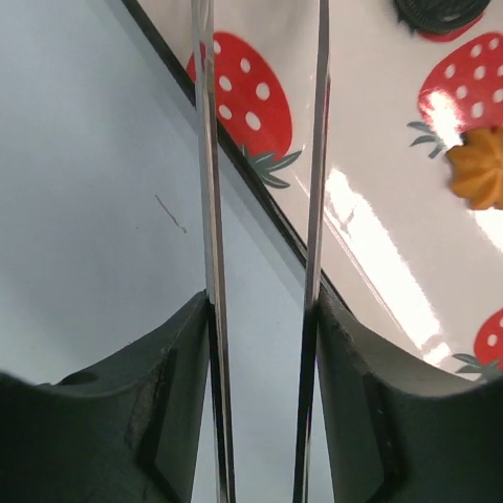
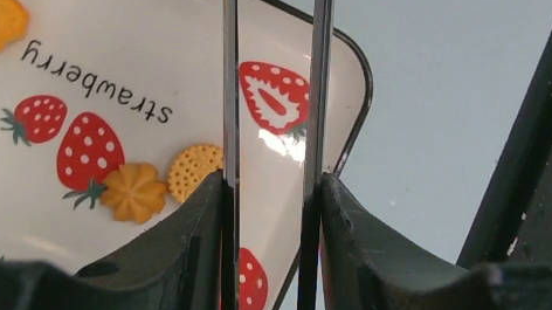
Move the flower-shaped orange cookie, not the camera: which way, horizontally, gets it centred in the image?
right
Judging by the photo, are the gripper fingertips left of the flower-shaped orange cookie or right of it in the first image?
left
